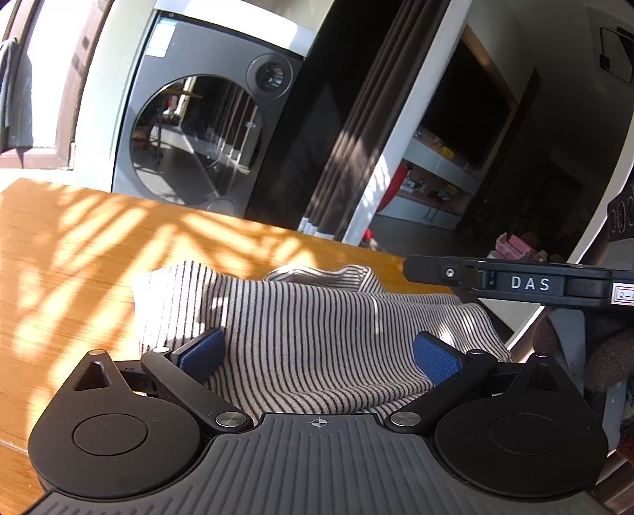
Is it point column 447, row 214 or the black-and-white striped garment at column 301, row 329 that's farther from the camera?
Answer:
Point column 447, row 214.
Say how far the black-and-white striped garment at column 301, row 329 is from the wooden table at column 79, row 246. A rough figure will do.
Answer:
183 mm.
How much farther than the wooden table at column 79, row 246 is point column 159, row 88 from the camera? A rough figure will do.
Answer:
581 mm.
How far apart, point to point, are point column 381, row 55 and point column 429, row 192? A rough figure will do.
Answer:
2139 mm.
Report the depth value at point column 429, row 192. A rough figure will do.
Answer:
3008 mm.
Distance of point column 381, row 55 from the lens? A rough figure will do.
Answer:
1088 mm.
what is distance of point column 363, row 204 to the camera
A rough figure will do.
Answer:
1266 mm.
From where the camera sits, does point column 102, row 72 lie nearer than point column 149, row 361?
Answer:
No.
